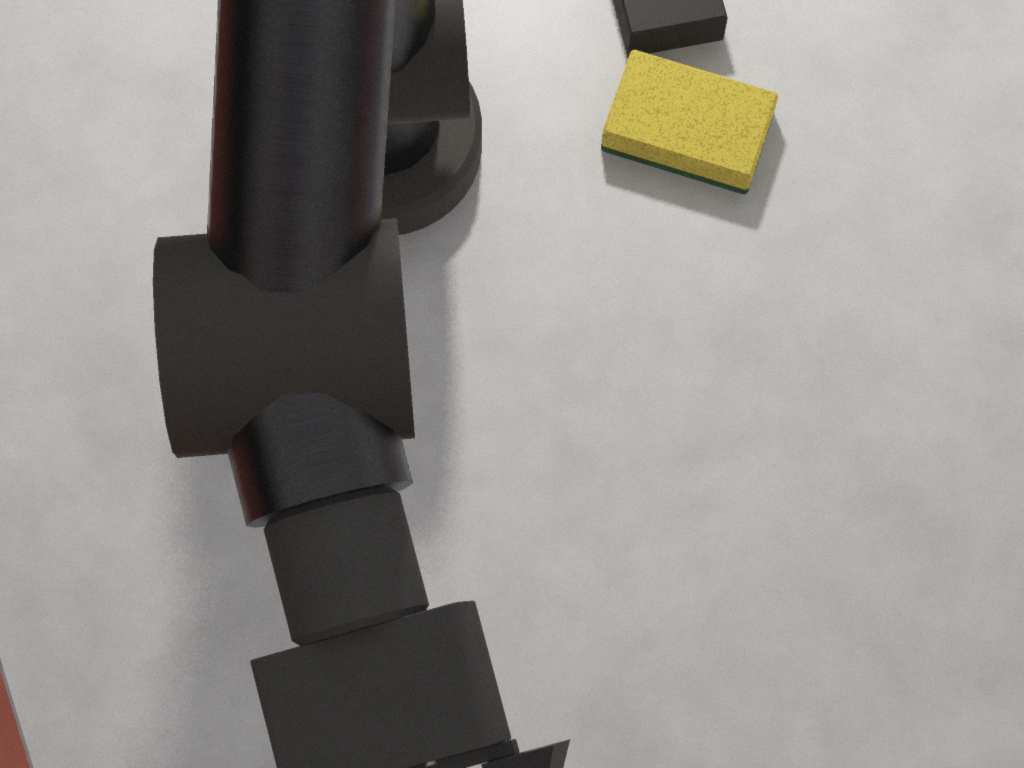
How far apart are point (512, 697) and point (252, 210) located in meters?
0.447

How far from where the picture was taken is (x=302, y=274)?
35.94 inches

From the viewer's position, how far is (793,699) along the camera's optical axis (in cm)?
127.6

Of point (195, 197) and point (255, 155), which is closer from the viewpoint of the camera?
point (255, 155)

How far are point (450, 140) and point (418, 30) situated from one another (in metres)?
0.156

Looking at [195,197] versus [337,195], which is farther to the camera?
[195,197]

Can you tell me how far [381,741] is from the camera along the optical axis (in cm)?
91.8

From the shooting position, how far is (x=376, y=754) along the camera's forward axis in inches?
36.13

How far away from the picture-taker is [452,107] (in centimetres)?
124.9

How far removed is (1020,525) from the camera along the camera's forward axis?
4.304 ft

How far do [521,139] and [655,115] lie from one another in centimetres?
8.1

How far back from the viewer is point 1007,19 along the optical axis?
1423 millimetres

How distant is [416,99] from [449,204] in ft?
0.419

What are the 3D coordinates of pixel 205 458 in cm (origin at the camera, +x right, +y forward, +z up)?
(-17.2, 131.9, -4.2)

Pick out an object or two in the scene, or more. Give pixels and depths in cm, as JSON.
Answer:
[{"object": "sponge", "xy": [689, 122], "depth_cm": 136.9}]

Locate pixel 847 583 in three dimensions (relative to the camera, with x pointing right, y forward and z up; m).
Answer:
(0.185, 1.299, -0.110)

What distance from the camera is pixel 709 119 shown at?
136.9cm
